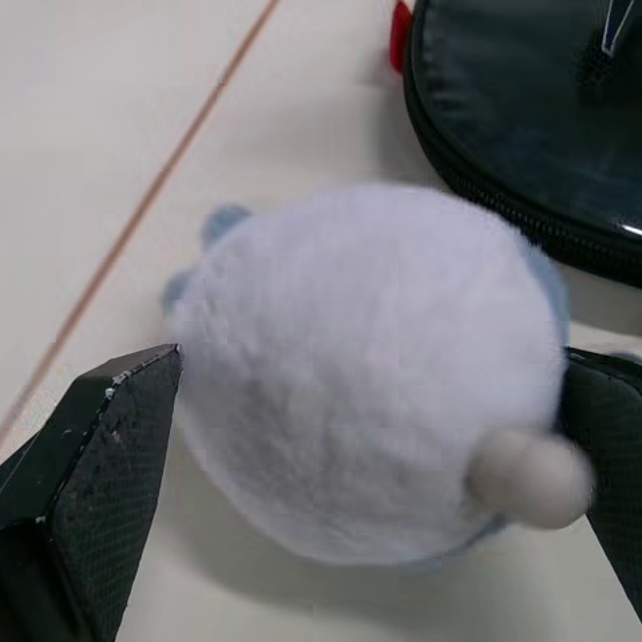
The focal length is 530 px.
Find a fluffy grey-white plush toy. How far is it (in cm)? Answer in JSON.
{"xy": [368, 331], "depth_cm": 7.7}
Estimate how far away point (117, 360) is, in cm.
8.5
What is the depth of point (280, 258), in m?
0.091
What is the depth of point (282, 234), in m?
0.094
